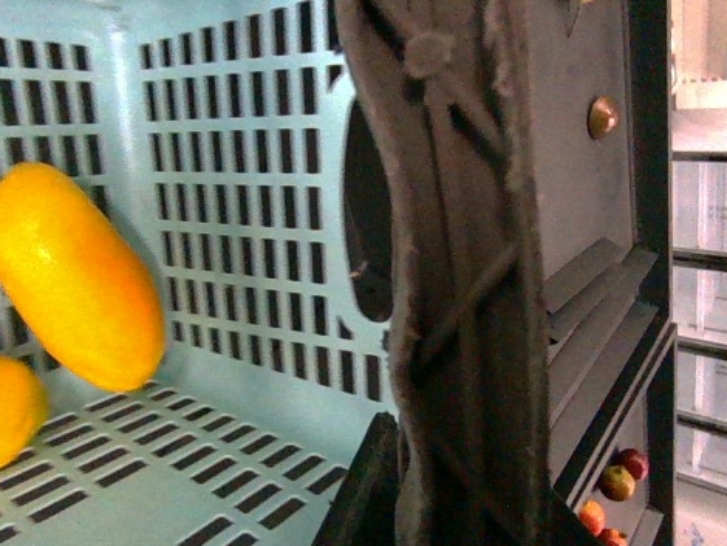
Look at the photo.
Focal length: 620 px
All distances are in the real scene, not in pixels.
- range the spot at pixel <25, 481> to the spot at pixel <325, 64>: 219 millimetres
- point-to-point distance the spot at pixel <276, 419>–the longer orange mango @ <75, 296>: 111 millimetres
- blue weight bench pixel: no blue weight bench in view
